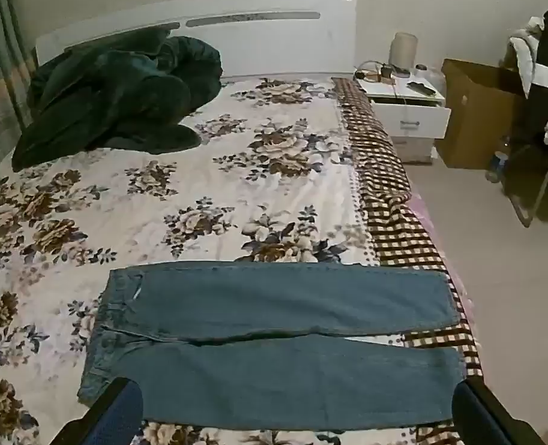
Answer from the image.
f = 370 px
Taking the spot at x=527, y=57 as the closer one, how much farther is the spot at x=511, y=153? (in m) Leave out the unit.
0.44
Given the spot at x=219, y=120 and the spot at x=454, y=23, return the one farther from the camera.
spot at x=454, y=23
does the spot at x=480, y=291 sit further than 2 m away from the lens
Nope
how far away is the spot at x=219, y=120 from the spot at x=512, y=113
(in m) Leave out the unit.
1.64
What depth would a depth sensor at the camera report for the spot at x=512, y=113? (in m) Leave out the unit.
1.76
